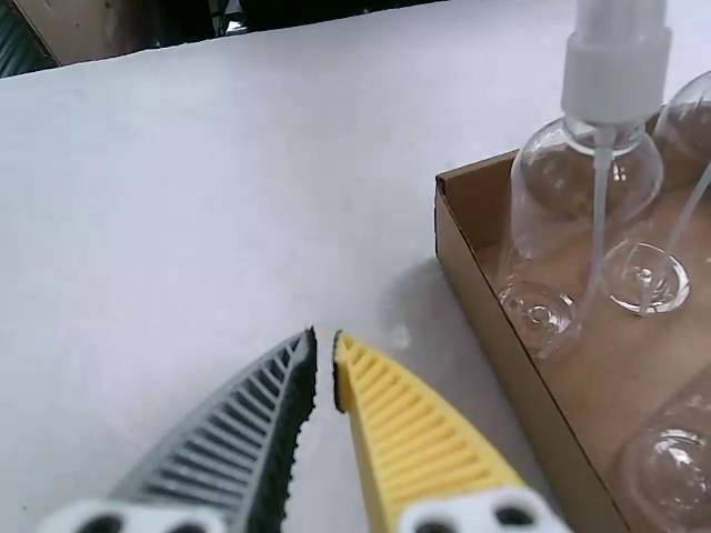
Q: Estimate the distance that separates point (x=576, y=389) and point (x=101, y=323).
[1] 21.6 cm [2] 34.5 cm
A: [1]
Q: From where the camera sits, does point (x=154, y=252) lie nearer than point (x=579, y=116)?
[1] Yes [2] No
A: [2]
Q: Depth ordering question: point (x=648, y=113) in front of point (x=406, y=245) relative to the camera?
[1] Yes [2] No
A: [1]
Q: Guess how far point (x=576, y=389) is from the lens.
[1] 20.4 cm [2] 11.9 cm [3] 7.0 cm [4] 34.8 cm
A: [1]
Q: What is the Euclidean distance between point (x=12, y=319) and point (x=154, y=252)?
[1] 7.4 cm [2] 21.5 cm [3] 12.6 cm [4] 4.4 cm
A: [1]
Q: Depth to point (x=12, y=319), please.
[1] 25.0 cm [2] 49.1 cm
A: [1]
